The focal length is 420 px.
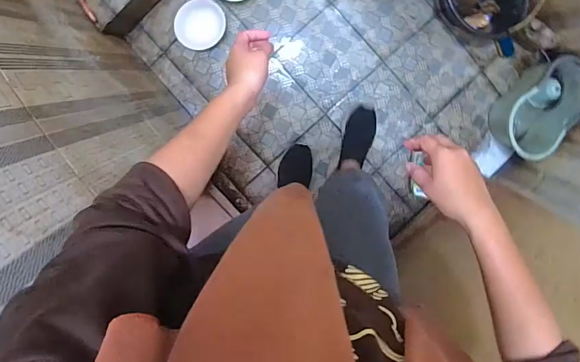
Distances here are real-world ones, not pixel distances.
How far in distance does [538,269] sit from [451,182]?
1.611 feet

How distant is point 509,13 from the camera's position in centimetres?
114.8

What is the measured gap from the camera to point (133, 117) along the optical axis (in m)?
0.92

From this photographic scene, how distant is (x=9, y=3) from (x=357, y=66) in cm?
102.2

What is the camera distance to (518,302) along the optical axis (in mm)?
366

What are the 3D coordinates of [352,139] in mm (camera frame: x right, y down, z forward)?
(193, -126, 1272)

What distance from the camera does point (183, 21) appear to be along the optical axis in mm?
1200

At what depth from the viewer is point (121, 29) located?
114.4cm

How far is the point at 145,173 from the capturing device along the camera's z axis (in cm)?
39.7

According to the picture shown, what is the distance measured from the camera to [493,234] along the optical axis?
39.9cm

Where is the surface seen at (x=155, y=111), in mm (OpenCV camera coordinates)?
(-362, -179, 1067)

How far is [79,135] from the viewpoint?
65.2 cm

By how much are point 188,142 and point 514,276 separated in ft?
1.24

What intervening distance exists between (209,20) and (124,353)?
1.20 meters

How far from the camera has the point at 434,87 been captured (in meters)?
1.32

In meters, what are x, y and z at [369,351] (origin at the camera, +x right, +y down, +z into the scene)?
(0.059, 0.133, 0.299)

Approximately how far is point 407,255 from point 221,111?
97.5cm

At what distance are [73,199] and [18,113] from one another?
0.523 feet
